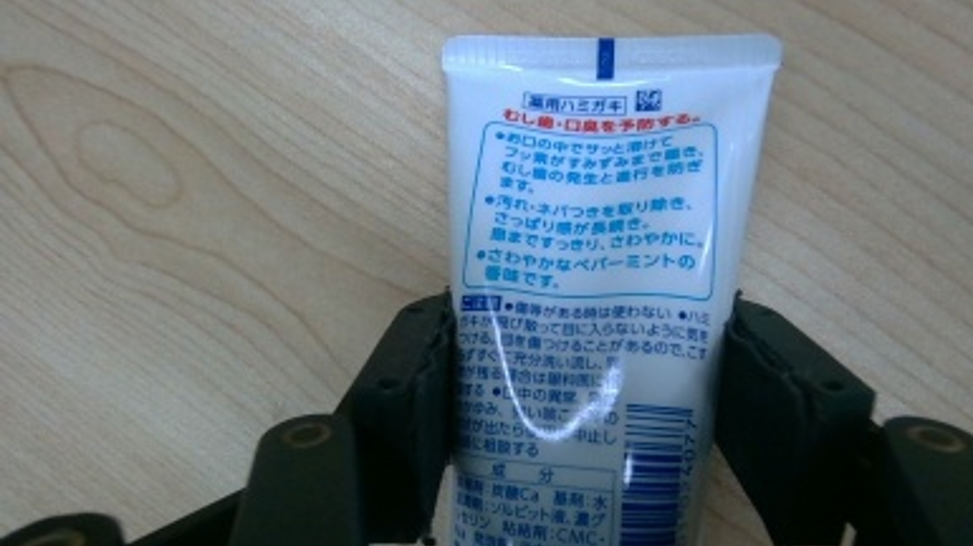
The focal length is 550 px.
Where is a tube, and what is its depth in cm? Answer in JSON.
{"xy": [607, 127], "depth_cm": 8.5}
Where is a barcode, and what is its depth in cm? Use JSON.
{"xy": [655, 423], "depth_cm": 7.8}
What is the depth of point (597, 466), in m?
0.077
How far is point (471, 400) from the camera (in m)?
0.082
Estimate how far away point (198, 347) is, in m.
0.116
